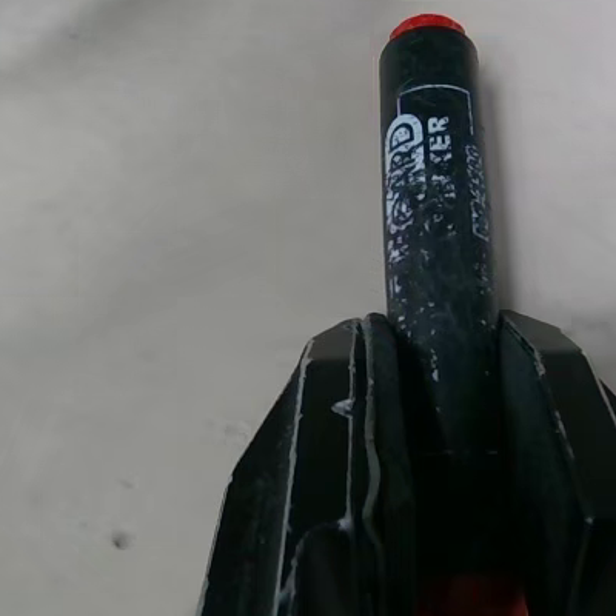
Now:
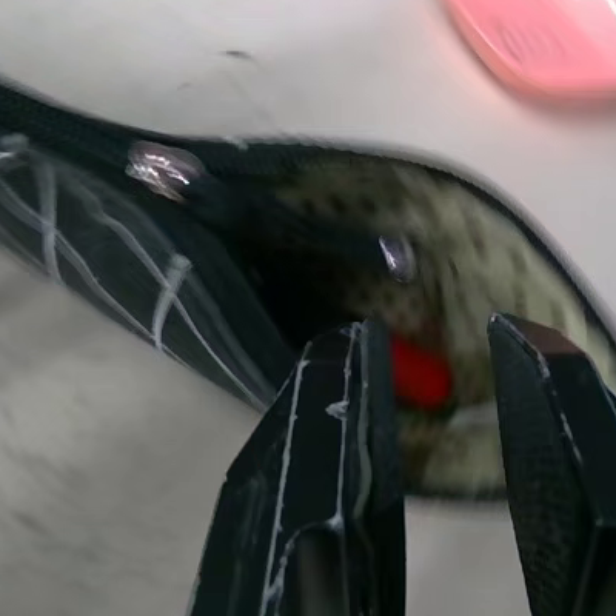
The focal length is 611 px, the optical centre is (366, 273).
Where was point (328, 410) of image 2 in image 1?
on the gripper
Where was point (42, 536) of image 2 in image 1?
out of view
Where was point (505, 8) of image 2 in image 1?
out of view
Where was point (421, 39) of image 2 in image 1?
out of view
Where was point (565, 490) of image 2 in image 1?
on the gripper
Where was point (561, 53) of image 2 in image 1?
out of view
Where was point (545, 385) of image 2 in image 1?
on the gripper
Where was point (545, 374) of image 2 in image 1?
on the gripper
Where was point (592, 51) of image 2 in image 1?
out of view
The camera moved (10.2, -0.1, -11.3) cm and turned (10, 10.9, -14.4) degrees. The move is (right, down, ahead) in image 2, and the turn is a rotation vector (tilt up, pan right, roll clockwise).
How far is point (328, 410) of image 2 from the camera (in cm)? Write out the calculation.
Same point in image 1: it moves with the camera, so can't triangulate
Estimated depth: about 6.7 cm
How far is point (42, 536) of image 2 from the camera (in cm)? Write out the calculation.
Same point in image 1: out of view, so can't triangulate
Estimated depth: about 18.2 cm
